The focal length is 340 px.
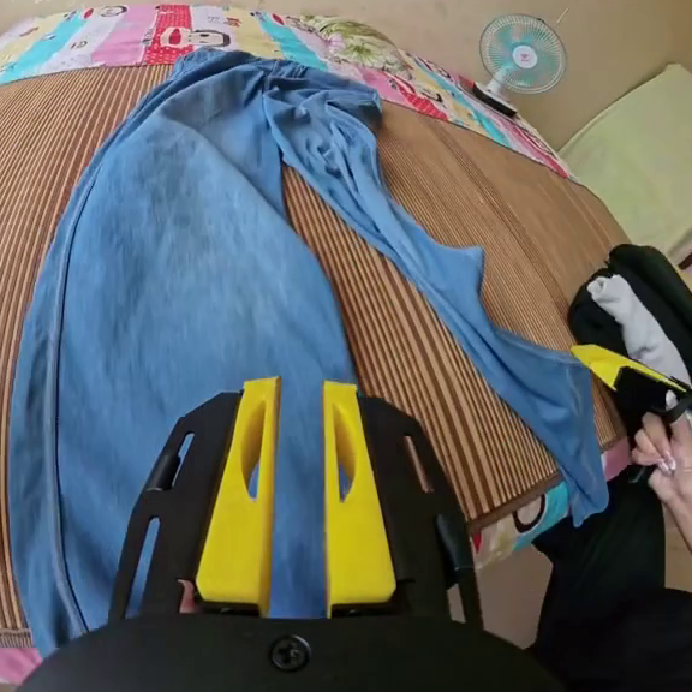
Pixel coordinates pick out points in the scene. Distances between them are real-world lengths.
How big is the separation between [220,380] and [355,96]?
0.617 m

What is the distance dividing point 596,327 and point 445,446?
0.381 meters

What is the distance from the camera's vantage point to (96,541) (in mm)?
148

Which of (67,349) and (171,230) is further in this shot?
(171,230)

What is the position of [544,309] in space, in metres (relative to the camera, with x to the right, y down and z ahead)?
(0.316, -0.064, 0.494)

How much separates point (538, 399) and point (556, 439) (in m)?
0.051

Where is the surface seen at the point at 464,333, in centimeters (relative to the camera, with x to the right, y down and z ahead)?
(12.9, -1.5, 36.1)

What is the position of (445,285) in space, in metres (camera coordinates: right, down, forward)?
(0.113, -0.070, 0.379)

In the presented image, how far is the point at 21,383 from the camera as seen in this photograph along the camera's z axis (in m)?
0.169

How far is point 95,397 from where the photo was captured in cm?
19.0

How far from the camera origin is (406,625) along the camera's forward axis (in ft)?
0.151

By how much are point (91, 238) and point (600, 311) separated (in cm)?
65.8

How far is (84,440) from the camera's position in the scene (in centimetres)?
17.5

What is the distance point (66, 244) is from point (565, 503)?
0.578m

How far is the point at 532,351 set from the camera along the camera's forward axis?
392mm

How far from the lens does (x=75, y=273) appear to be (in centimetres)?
22.1

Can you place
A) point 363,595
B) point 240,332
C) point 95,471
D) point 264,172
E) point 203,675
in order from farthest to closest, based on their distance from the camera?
point 264,172
point 240,332
point 95,471
point 363,595
point 203,675

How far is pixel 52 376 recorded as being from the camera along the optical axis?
0.595 ft

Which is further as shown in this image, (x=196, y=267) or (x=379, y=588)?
(x=196, y=267)

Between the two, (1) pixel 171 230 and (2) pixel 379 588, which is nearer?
(2) pixel 379 588

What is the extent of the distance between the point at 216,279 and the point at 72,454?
0.176 metres

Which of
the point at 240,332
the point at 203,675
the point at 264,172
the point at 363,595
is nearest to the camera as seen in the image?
the point at 203,675

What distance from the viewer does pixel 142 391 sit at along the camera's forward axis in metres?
0.205
